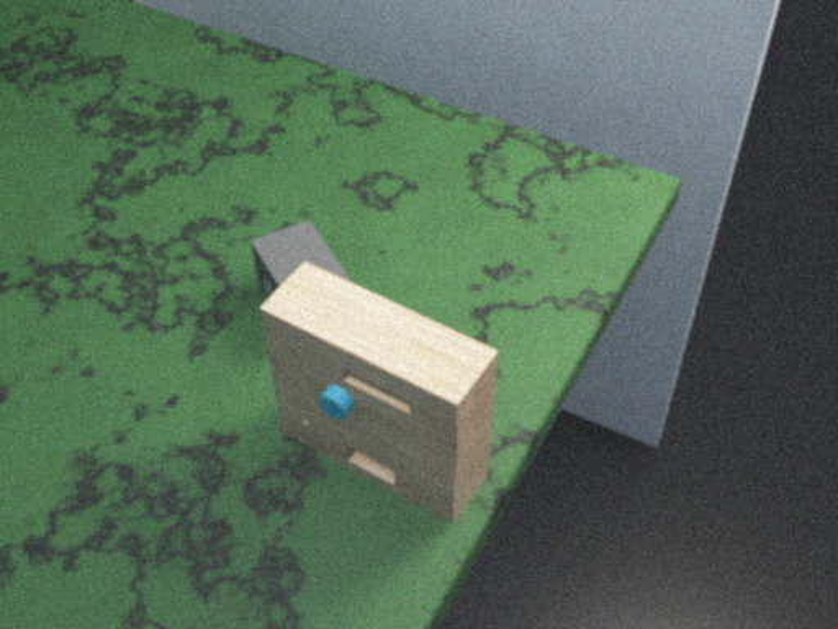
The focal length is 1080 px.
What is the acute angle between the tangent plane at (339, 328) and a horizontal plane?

0 deg

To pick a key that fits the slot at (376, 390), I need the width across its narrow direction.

14 mm

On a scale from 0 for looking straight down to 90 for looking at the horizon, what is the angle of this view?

42 deg

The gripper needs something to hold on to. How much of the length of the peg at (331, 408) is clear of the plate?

11 mm

